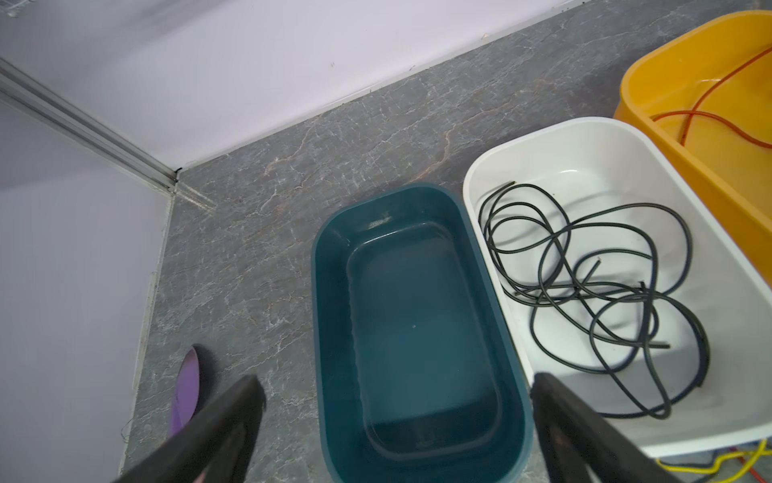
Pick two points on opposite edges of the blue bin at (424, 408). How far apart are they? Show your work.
Actual size ≈ 16.7 cm
Edges: (315, 343), (507, 329)
Size in the image = √((507 − 315)² + (343 − 329)²) = 193 px
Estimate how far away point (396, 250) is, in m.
0.331
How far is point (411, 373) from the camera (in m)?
0.278
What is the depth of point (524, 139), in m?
0.271
